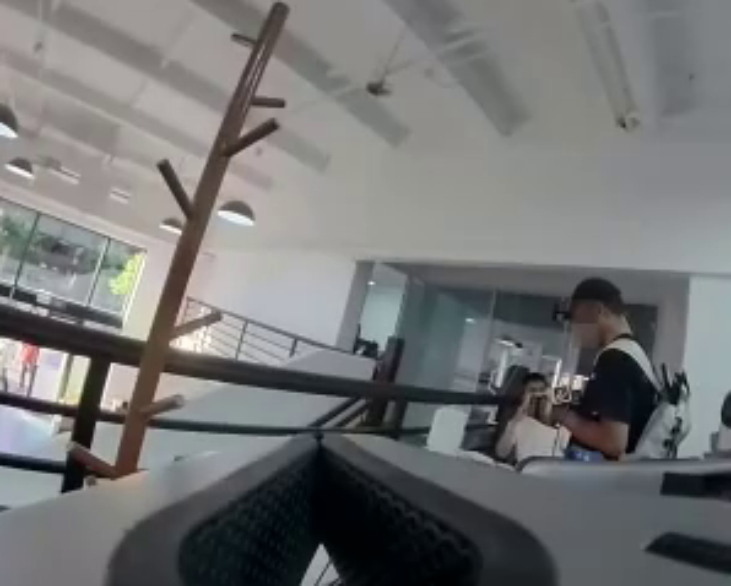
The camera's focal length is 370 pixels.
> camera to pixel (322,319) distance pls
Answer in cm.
502.6
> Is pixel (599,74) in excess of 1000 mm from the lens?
yes
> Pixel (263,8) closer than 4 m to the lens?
yes
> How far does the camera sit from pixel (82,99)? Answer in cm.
361.6
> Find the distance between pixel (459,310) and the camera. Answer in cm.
569.1
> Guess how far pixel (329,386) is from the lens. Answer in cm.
148.3
